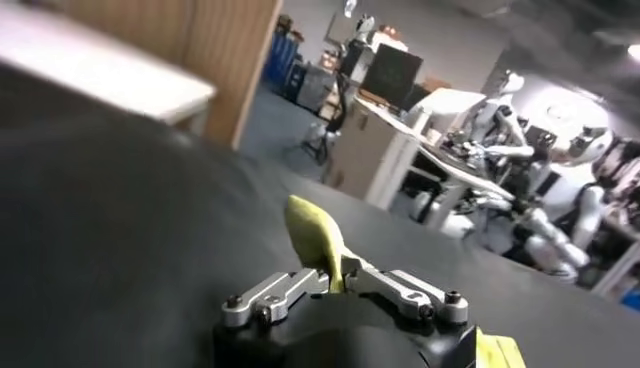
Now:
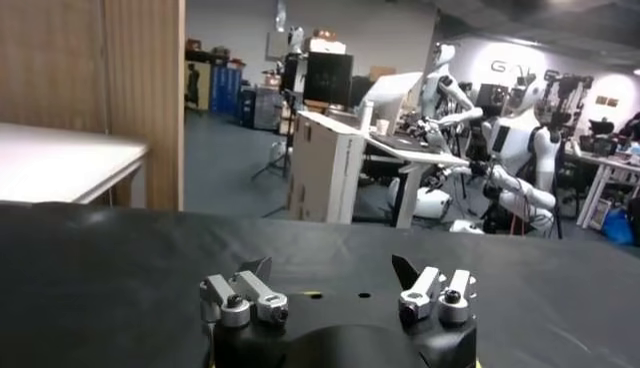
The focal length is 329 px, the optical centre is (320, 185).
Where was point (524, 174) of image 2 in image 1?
[560, 226]
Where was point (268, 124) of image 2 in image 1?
[311, 104]
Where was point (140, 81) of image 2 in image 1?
[227, 25]
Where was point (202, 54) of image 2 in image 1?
hidden
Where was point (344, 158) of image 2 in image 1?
[396, 155]
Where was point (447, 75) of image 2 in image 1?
[508, 105]
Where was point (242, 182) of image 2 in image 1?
[274, 152]
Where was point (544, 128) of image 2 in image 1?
[597, 186]
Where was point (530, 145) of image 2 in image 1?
[577, 199]
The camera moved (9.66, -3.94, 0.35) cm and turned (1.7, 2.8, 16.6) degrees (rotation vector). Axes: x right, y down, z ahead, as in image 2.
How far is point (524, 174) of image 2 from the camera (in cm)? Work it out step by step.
Match in image 1: (560, 226)
Lens distortion: small
Without the rotation = (560, 226) rotated by (-1.7, -2.8, -16.6) degrees = (540, 168)
Shift in x = 540 - 524 = 16 px
Pixels from centre = 540 - 320 = 220 px
Depth = (focal length * move right - pixels from centre * move ahead) / shift = (329 * 9.66 - 220 * 0.35) / 16 = (3178.14 - 77) / 16 = 3101.14 / 16 = 193.8 cm
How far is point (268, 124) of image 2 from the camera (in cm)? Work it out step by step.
Match in image 1: (311, 104)
Lens distortion: small
Without the rotation = (311, 104) rotated by (-1.7, -2.8, -16.6) degrees = (274, 122)
Shift in x = 274 - 268 = 6 px, too small to triangulate
Estimated depth ~ 615.4 cm
